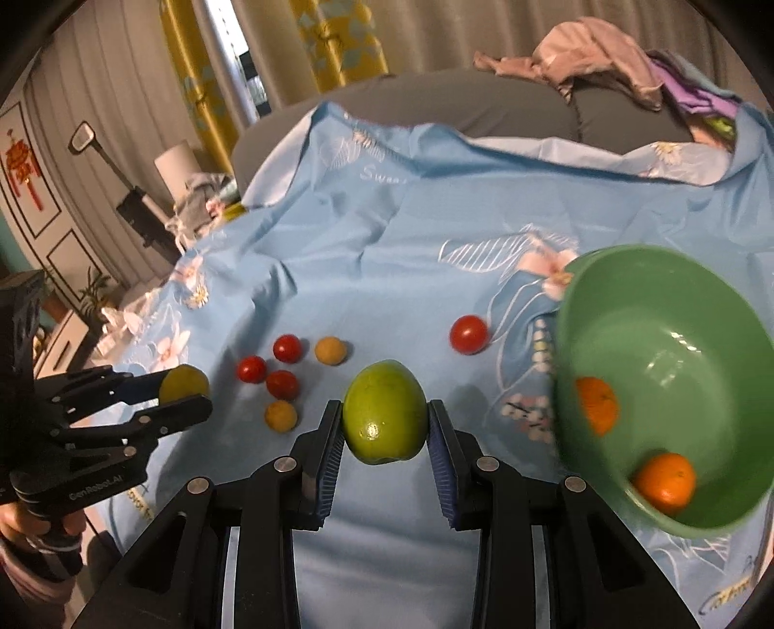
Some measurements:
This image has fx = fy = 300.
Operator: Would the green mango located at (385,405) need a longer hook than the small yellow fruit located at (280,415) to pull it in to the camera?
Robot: no
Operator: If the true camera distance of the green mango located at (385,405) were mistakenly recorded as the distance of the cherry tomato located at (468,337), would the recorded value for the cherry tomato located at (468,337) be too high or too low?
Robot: too low
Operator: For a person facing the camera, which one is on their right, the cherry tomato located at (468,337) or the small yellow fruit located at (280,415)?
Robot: the small yellow fruit
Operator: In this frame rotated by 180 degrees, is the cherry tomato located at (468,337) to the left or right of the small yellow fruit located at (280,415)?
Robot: left
